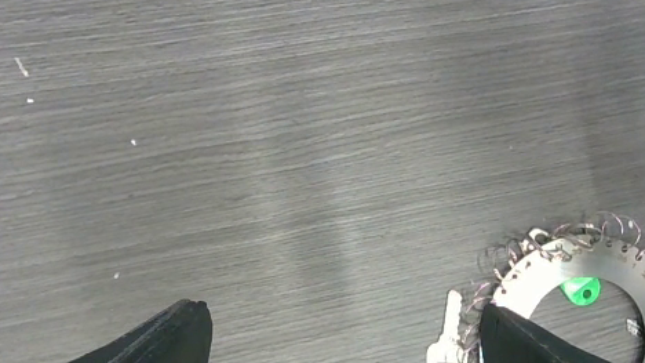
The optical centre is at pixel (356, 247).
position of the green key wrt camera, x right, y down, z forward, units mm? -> (142, 28, 337)
